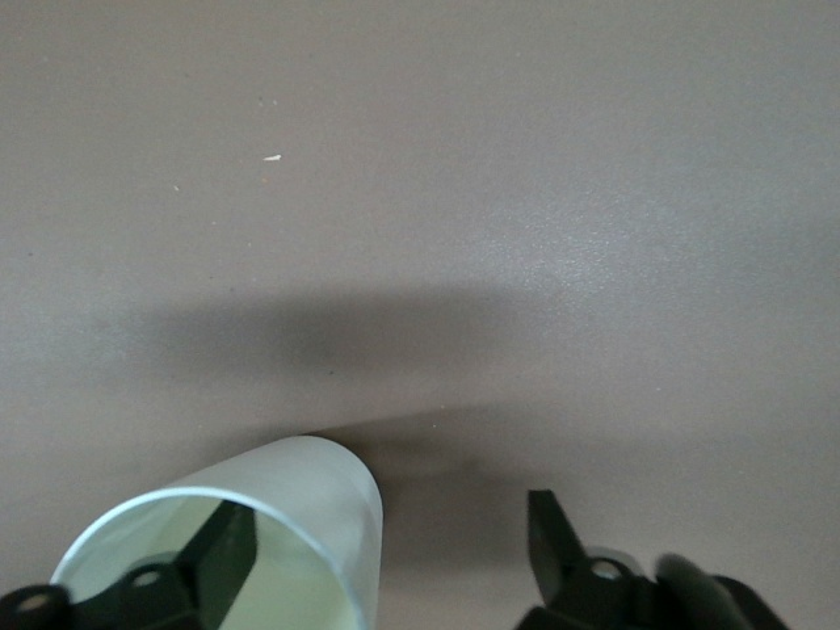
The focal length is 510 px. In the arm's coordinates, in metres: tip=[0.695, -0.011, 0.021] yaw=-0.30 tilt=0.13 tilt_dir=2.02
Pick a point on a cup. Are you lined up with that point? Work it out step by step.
Cup: at (307, 491)
Spot straight below the gripper: (389, 501)
Gap right in the image ≈ -0.015 m
Gap up in the image ≈ 0.017 m
Image right, in the arm's axes = (cos(yaw), sin(yaw)) = (cos(-0.30), sin(-0.30)) = (0.955, -0.296)
Image up, in the arm's axes = (-sin(yaw), cos(yaw)) = (0.296, 0.955)
Move = gap right × image right + gap up × image up = -0.015 × (0.955, -0.296) + 0.017 × (0.296, 0.955) = (-0.009, 0.021) m
Target = tip + move = (0.695, -0.011) + (-0.009, 0.021) = (0.686, 0.010) m
Length of the move = √((-0.009)² + 0.021²) = 0.023 m
Lined up (within 0.02 m)? 0.023 ≥ 0.02, so no
